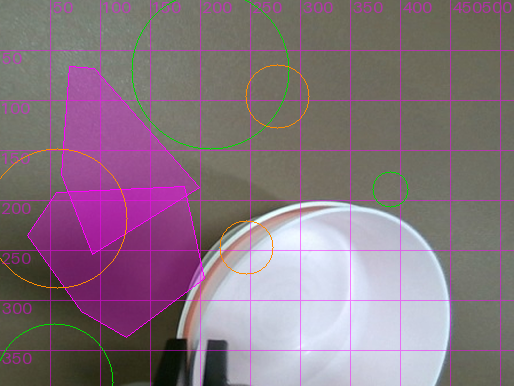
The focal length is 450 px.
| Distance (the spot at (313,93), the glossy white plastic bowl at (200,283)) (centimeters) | 11 |
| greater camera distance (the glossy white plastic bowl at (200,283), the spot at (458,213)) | spot at (458,213) |
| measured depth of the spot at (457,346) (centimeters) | 27 |
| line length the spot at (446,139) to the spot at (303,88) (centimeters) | 9 |
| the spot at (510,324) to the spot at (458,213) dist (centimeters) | 8 |
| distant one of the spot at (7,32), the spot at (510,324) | spot at (510,324) |
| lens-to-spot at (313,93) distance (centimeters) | 22 |
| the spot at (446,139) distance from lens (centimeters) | 25 |
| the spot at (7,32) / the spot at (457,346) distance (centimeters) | 28 |
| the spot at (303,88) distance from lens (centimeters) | 22 |
